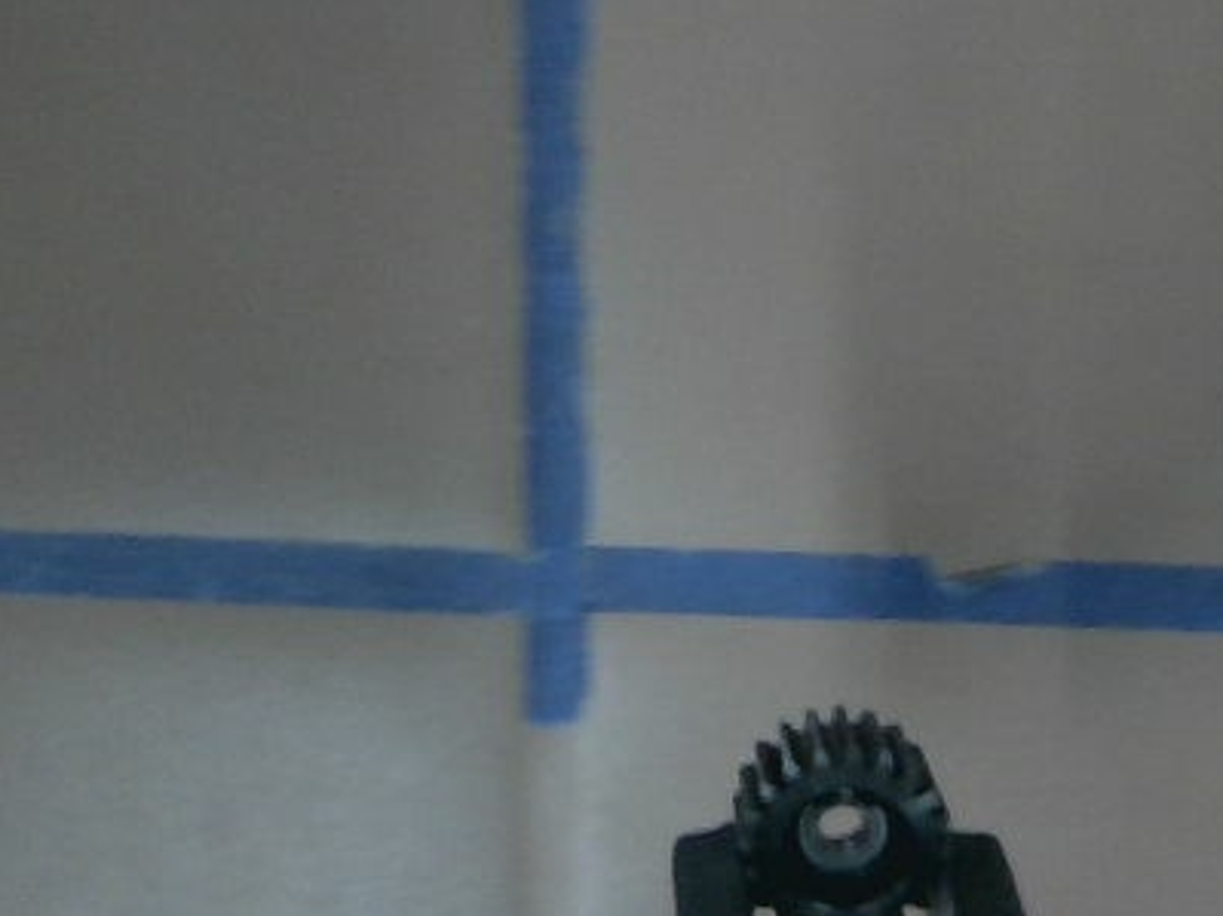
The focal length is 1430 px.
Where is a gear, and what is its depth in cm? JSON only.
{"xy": [810, 868], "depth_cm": 14.7}
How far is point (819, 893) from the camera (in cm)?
14.7
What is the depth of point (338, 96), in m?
0.20
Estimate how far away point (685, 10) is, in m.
0.20
